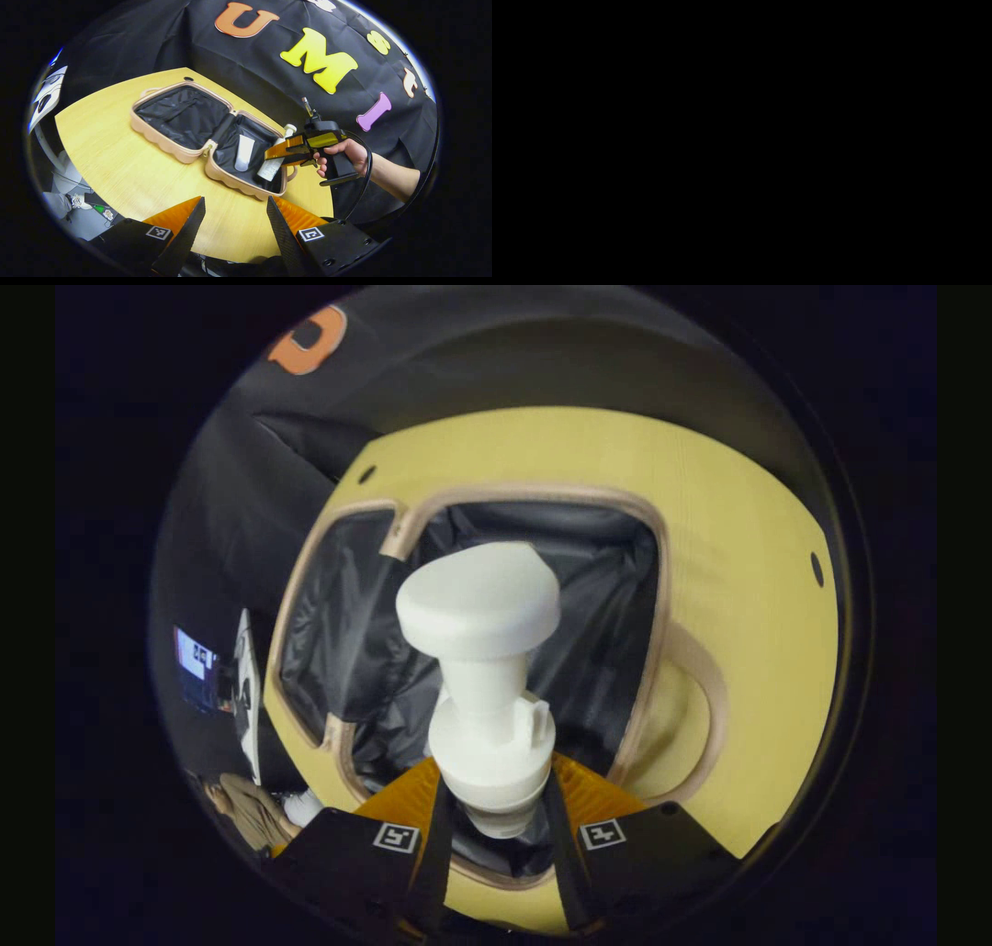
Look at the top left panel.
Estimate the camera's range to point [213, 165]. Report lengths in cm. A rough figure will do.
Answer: 27
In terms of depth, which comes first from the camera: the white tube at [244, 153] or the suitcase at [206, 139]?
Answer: suitcase
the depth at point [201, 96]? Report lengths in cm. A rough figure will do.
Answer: 45
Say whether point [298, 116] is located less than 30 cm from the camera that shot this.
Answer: No
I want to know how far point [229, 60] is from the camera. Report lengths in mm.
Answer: 607
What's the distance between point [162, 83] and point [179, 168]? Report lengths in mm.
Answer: 394
